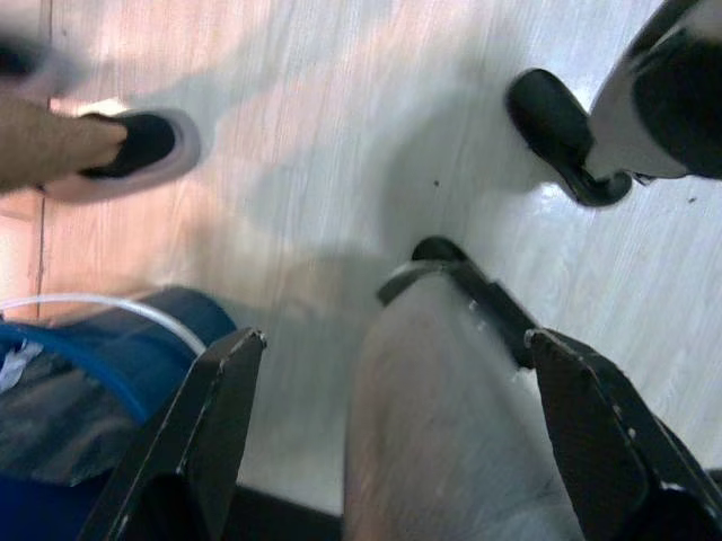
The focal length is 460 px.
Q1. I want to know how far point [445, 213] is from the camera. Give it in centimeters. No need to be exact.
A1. roughly 62 cm

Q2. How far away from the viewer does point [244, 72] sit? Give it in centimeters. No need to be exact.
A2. roughly 60 cm

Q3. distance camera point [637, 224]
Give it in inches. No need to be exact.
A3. roughly 23 in

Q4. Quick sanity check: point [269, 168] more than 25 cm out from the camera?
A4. yep

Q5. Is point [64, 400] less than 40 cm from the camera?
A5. nope

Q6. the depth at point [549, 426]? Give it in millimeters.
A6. roughly 101 mm

